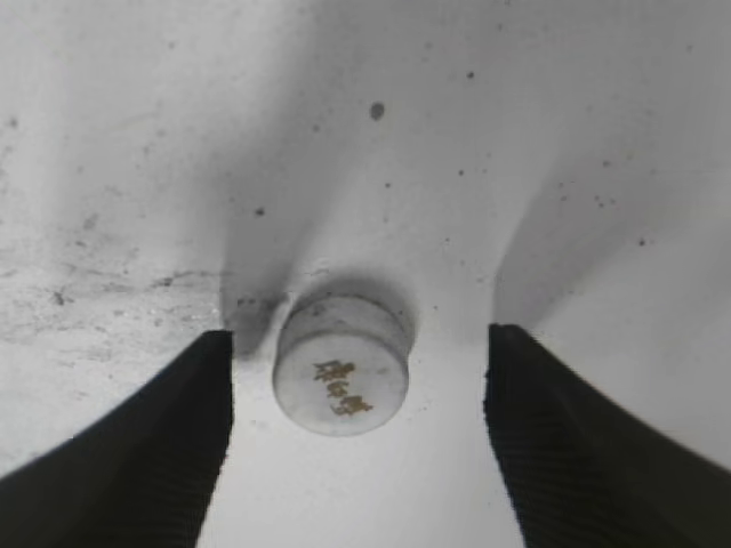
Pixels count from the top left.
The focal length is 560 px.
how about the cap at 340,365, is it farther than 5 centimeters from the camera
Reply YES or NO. YES.
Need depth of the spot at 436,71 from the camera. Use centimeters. The depth is 9.7 centimeters.
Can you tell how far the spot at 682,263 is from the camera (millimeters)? Roughly 115 millimeters from the viewpoint.
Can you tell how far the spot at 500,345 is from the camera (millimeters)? It's about 109 millimeters away.
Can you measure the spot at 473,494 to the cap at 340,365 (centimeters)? Just about 6.3 centimeters.
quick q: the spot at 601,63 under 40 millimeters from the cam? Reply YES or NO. NO.
